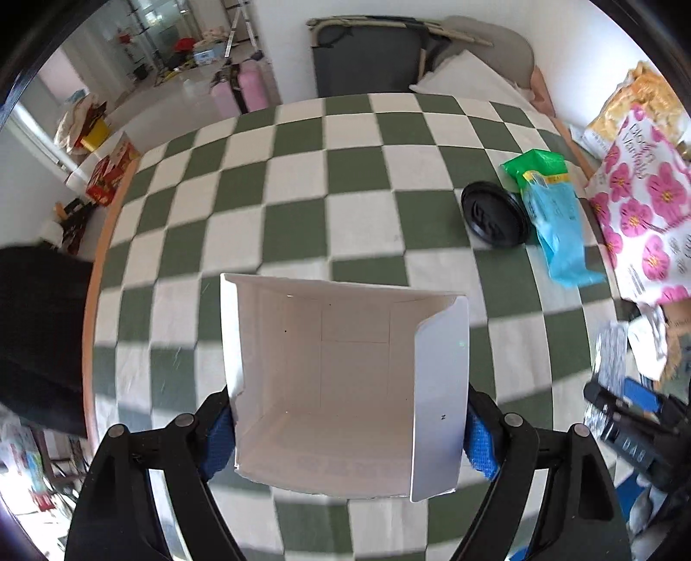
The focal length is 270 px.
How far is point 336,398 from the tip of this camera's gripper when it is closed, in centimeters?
2.2

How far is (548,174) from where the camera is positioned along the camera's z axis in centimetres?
23.5

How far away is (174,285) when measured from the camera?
0.266 metres

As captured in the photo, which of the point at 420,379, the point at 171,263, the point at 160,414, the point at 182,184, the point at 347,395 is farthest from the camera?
the point at 182,184

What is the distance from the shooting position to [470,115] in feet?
1.058

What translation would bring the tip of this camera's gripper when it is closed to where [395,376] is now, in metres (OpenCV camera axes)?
(0.026, 0.009, 0.004)

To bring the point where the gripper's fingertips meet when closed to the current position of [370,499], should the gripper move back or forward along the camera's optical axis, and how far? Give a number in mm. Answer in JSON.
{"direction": "forward", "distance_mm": 62}

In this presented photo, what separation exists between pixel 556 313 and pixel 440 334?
10.16 inches

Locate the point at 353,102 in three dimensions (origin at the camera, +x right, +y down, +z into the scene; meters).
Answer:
(0.009, -0.299, 0.338)

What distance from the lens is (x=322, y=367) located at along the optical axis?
0.436ft

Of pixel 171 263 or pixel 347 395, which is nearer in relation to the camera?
pixel 347 395

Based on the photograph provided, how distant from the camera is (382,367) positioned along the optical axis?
135 mm

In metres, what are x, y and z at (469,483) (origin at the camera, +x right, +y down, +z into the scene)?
(0.119, 0.185, 0.189)

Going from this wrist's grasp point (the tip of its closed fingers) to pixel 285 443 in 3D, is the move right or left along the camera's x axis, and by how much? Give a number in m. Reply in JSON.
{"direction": "left", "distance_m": 0.026}

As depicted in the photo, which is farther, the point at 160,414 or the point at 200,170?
the point at 200,170

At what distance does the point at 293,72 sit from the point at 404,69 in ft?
1.495

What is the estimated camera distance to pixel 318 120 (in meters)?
0.328

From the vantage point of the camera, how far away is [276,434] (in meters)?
0.104

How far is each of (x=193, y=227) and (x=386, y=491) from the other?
335 mm

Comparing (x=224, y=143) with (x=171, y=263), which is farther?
(x=224, y=143)

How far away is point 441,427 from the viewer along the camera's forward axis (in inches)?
2.96

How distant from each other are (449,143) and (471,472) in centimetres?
39.4

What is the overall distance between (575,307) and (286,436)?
326mm

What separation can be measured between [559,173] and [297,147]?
34.8 cm

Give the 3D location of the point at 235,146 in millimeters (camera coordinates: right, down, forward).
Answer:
(-167, -219, 325)

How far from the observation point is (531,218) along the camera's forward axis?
246 millimetres

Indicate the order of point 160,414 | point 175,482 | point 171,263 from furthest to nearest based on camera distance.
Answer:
point 171,263, point 160,414, point 175,482
